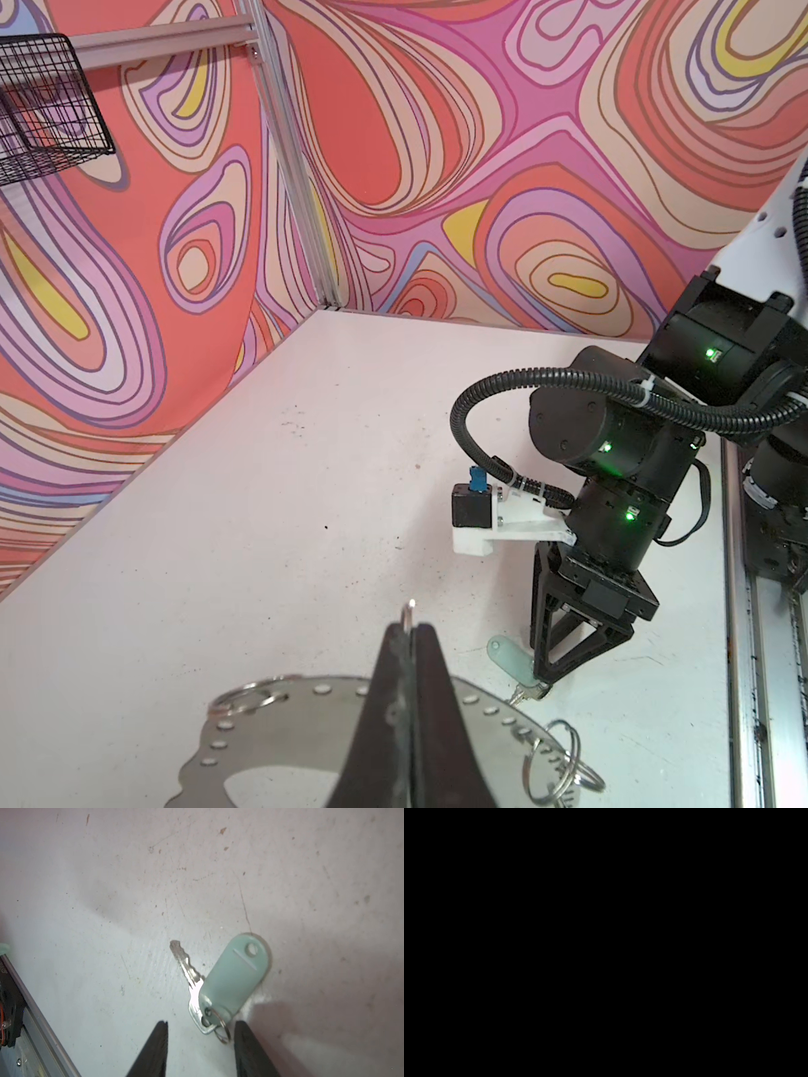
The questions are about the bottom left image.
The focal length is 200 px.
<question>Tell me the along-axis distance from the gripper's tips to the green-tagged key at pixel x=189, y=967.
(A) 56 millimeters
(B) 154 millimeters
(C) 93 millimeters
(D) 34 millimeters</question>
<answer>(D)</answer>
